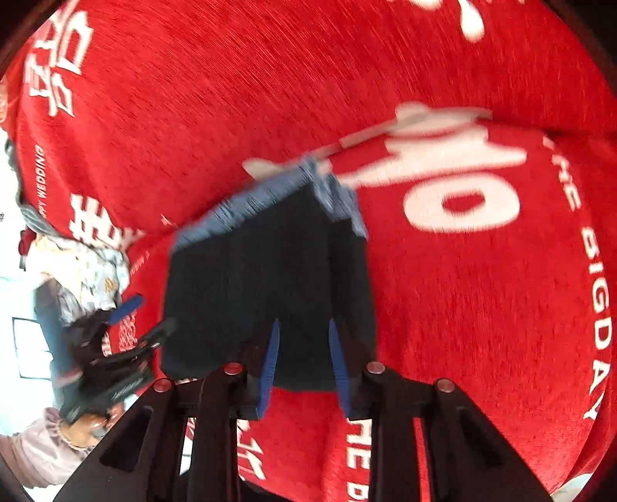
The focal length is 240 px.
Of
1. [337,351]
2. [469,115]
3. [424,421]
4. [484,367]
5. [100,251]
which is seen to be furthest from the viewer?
[100,251]

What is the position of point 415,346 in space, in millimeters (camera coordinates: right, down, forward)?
(94, 71, 176)

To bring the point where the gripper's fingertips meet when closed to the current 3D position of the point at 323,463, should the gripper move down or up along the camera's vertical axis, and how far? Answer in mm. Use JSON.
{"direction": "down", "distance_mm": 176}

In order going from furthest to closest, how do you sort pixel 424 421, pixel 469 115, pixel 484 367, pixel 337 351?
pixel 469 115
pixel 484 367
pixel 337 351
pixel 424 421

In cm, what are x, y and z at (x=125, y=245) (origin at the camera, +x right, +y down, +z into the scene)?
(-53.1, -4.9, 56.8)

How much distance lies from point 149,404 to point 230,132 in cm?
26.5

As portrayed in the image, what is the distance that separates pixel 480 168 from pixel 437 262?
0.11m

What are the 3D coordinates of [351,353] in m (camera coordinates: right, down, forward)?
(0.019, 0.036, 0.087)

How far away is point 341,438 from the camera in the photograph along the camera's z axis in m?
0.18

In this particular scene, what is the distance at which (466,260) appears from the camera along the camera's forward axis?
6.66 inches

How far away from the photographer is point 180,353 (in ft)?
0.83

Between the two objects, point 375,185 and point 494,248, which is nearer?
point 494,248

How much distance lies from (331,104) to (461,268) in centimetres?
19.7

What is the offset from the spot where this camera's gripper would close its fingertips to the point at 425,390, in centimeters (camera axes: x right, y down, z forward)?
(4.3, 1.0, -6.1)

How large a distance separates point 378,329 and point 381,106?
21.9 centimetres

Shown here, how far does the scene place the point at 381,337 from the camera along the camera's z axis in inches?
7.61

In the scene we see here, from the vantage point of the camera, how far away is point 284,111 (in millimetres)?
210

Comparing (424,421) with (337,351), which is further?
(337,351)

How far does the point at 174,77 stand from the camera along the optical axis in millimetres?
163

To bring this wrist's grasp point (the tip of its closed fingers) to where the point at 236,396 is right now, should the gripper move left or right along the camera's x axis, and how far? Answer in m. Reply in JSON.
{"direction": "left", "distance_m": 0.024}

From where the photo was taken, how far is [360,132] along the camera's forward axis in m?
0.23

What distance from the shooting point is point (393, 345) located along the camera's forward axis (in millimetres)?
186

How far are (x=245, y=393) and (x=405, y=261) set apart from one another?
177 mm

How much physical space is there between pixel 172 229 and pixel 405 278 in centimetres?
46.6

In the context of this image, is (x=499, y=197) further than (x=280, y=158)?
No

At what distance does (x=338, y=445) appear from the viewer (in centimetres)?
18.1

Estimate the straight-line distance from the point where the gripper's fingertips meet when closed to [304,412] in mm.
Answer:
144
